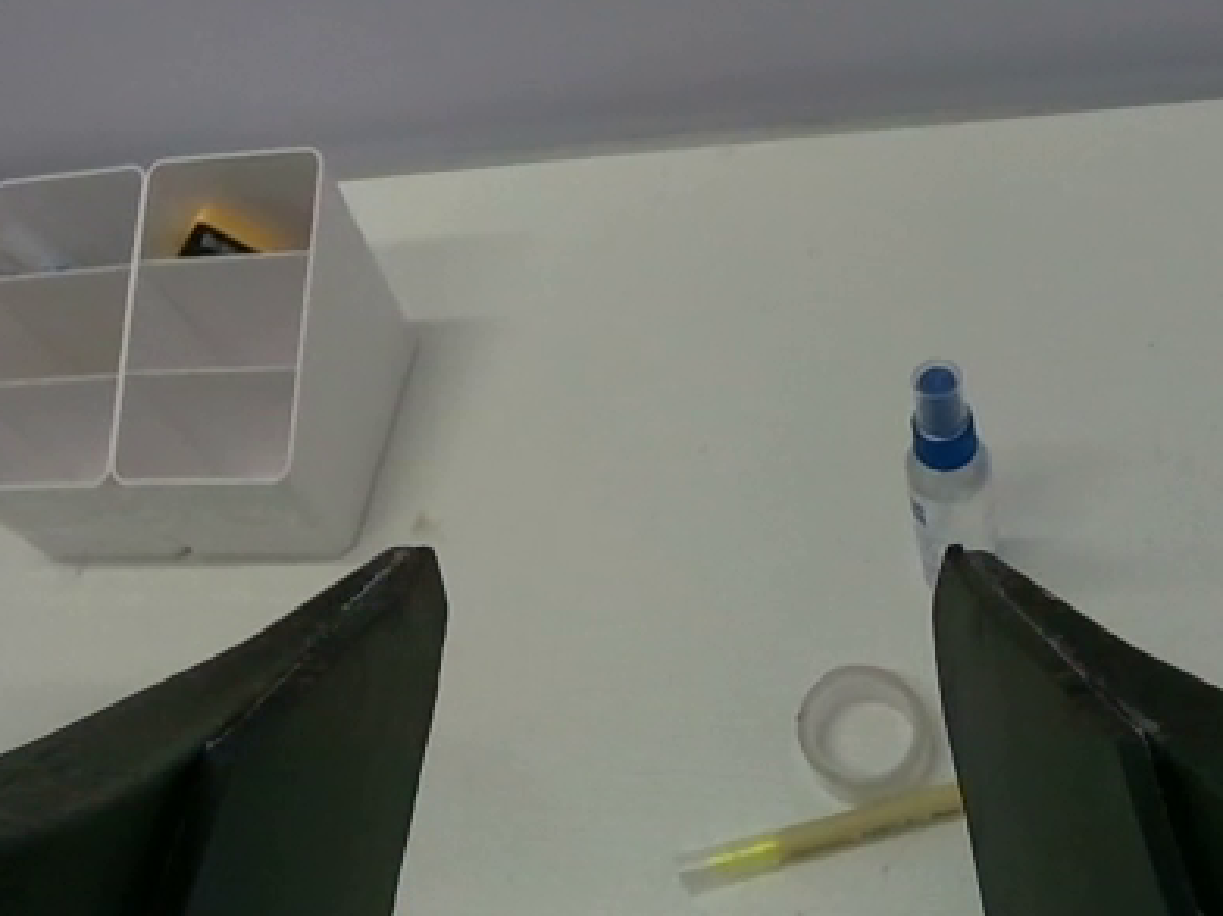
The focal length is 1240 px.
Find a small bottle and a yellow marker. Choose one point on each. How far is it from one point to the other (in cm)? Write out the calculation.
Small bottle: at (946, 464), depth ≈ 44.1 cm
Yellow marker: at (736, 861), depth ≈ 46.5 cm
Gap in the image plane ≈ 16.8 cm
Depth gap = 46.5 − 44.1 = 2.4 cm
Distance = √(gap in the image plane² + depth gap²) = √(16.8² + 2.4²) = 17.0 cm
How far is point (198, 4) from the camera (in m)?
0.73
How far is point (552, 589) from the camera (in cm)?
56.2
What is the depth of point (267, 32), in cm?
73.9
